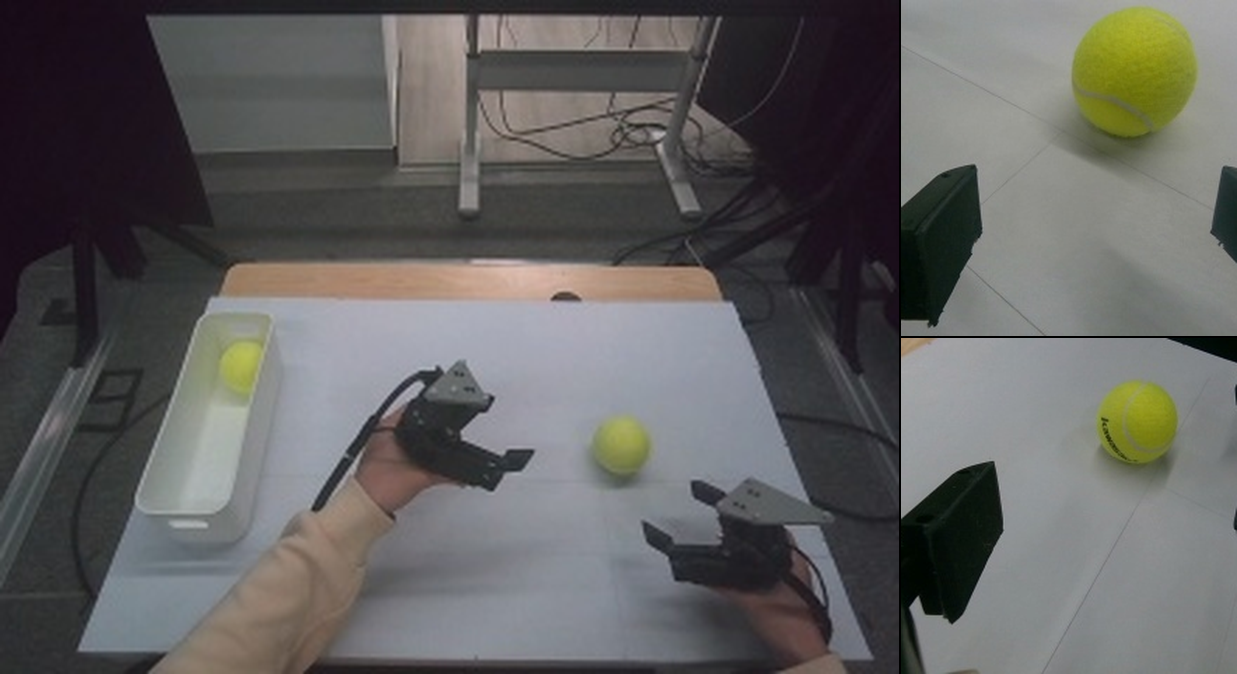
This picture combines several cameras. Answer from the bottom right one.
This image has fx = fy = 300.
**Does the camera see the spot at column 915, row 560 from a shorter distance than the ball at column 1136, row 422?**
yes

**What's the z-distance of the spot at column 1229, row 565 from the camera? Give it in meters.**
0.216 meters

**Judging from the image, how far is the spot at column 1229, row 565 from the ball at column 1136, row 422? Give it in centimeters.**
12.7 centimeters

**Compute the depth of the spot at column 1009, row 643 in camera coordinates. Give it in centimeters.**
18.3 centimeters

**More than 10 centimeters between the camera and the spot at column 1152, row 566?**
yes

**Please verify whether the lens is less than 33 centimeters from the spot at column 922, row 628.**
yes

